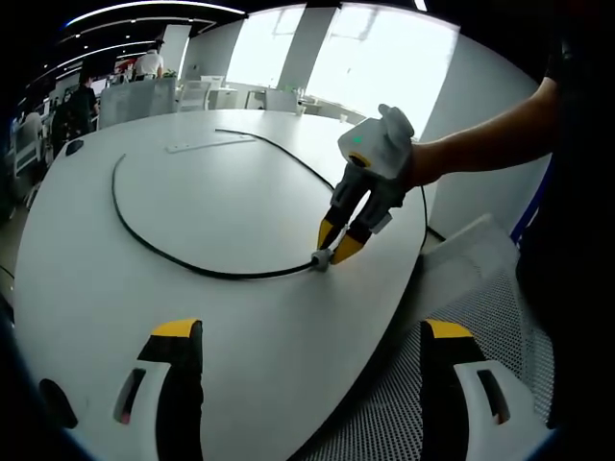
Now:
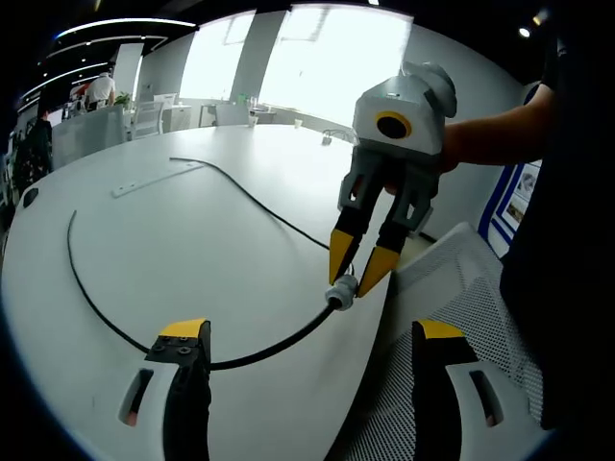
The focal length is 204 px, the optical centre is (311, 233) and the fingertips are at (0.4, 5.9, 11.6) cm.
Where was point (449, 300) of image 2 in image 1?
[469, 286]
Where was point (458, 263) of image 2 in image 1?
[481, 255]
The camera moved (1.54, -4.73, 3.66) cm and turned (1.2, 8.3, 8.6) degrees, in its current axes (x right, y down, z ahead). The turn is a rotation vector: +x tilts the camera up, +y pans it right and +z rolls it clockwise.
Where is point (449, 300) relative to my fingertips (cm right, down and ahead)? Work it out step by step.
Match in image 1: (469, 286)
Lens distortion: too large to triangulate
Depth by eye: about 22.2 cm
Right of the camera: about 18.9 cm
Down from the camera: about 9.2 cm
Offset = (right, down, depth) - fingertips = (18.9, 9.2, 22.2) - (0.4, 5.9, 11.6) = (18.5, 3.3, 10.6) cm
Between the fingers? no
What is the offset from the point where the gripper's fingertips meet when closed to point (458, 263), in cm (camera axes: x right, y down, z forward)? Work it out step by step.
Match in image 1: (481, 255)
Lens distortion: too large to triangulate
Depth by eye: about 24.5 cm
Right of the camera: about 22.1 cm
Down from the camera: about 4.6 cm
Offset = (right, down, depth) - fingertips = (22.1, 4.6, 24.5) - (0.4, 5.9, 11.6) = (21.7, -1.3, 12.9) cm
Between the fingers? no
